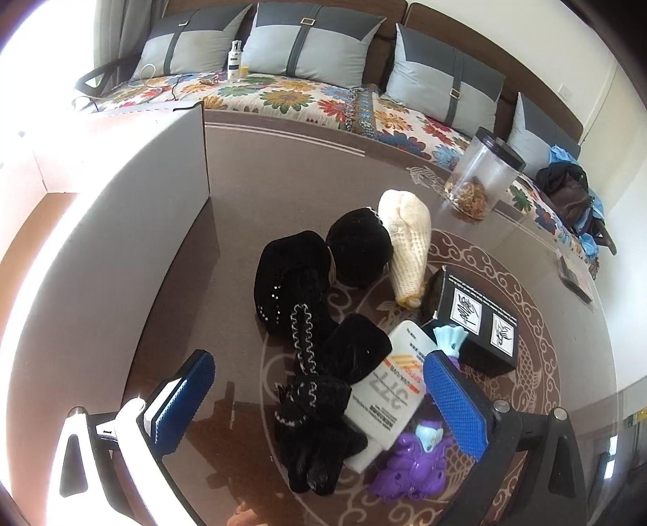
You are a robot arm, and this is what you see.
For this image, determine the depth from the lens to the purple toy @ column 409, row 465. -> Approximately 12 centimetres.
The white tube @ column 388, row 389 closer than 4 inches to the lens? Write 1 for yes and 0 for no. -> 0
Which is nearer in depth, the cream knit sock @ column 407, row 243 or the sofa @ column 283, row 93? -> The cream knit sock.
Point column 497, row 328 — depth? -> Looks like 17 centimetres.
